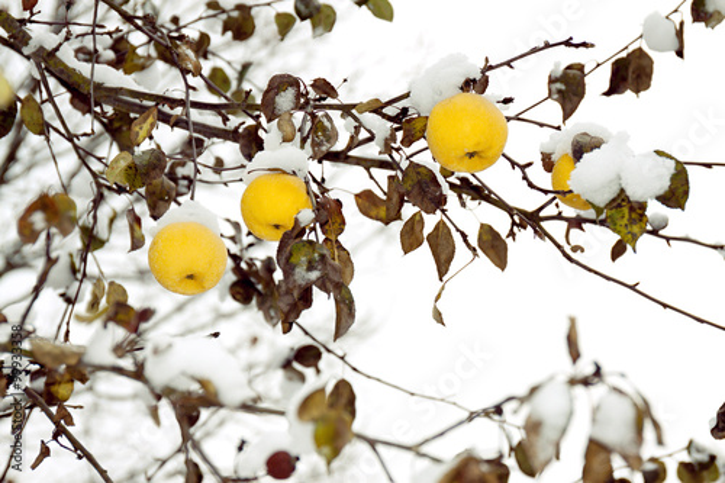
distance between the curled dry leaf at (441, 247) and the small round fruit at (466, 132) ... 123 mm
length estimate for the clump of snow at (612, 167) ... 103 mm
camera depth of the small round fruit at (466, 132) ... 702 mm
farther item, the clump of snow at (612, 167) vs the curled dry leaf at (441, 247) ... the curled dry leaf
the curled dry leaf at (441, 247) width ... 23 mm
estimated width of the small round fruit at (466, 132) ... 67 mm
